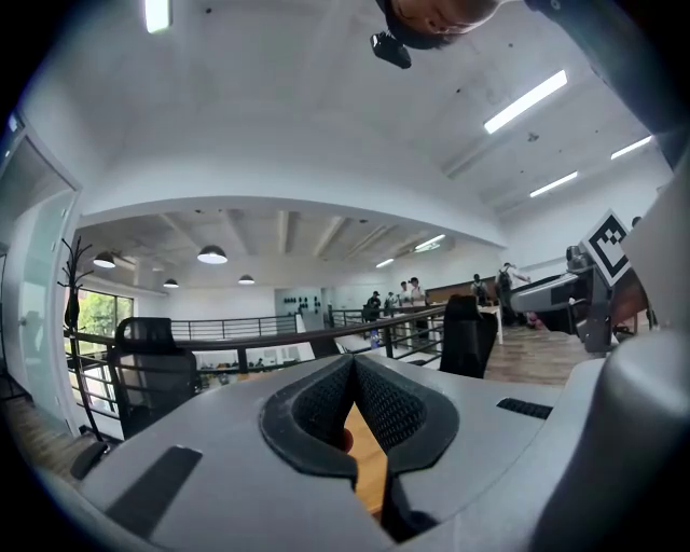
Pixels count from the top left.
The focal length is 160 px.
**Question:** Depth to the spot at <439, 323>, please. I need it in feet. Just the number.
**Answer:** 8.2

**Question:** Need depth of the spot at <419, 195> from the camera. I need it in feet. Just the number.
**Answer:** 7.1

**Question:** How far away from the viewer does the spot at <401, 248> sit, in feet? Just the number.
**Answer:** 19.7

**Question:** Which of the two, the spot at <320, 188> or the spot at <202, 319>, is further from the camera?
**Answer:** spot at <202, 319>

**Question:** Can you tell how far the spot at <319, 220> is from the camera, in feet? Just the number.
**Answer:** 15.5

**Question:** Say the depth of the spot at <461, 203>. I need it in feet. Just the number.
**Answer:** 9.0

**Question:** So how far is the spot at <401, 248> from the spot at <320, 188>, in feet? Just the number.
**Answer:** 16.5

